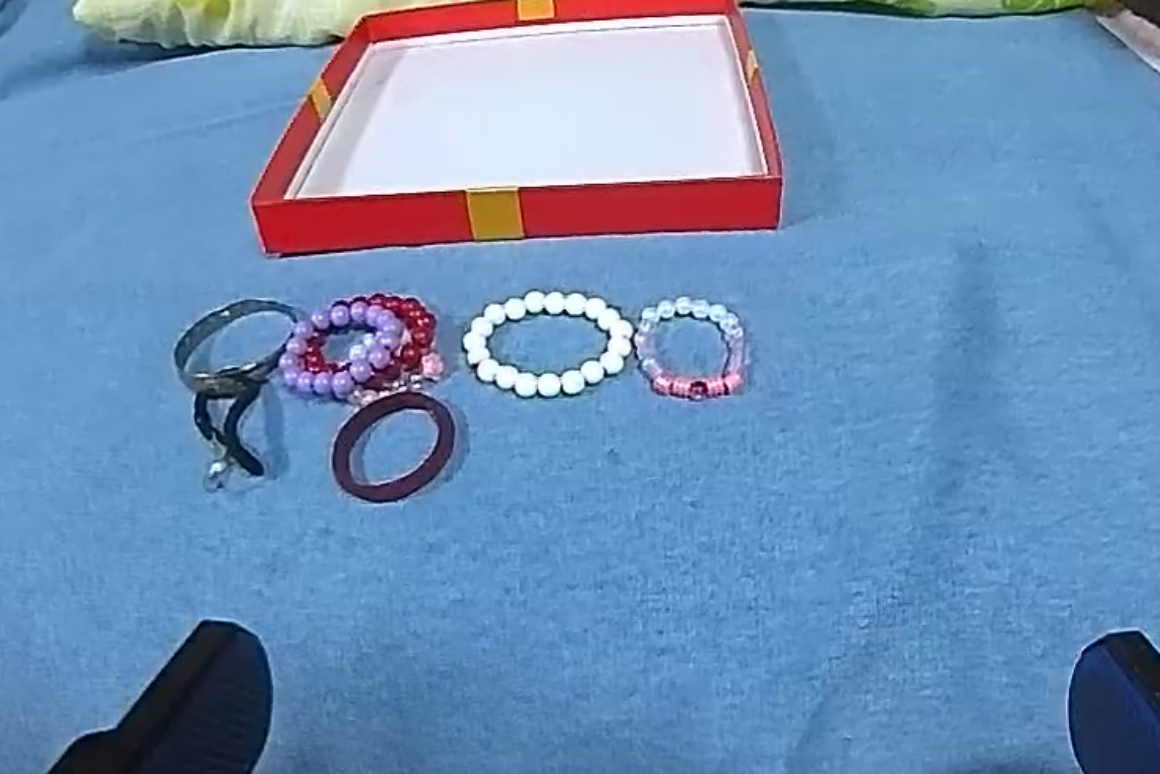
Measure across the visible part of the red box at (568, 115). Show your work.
Actual size ≈ 28.5 cm
Edges: (284, 130), (768, 105)
Size in the image = √((768 − 284)² + (130 − 105)²) = 485 px
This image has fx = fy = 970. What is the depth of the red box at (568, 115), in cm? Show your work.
Depth = focal length × actual size / size in the image = 970 × 28.5 / 485 = 57.0 cm
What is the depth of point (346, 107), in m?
0.59
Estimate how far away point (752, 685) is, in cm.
32.3
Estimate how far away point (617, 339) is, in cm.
40.5
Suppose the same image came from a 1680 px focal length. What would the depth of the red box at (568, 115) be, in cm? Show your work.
Depth = focal length × actual size / size in the image = 1680 × 28.5 / 485 = 98.7 cm
